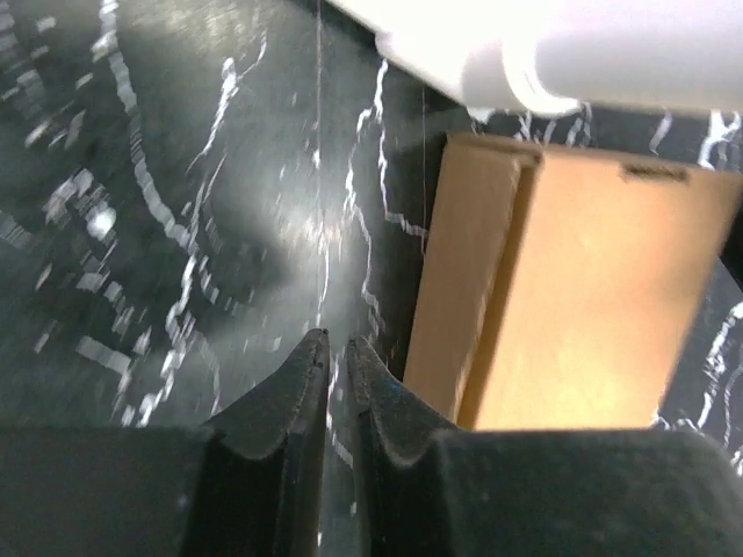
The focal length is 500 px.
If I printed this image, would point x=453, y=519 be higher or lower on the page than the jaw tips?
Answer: lower
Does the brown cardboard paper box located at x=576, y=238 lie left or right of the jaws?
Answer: right
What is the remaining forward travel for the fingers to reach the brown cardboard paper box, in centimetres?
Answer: around 2.5 centimeters
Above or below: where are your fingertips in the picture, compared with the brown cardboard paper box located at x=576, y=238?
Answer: below
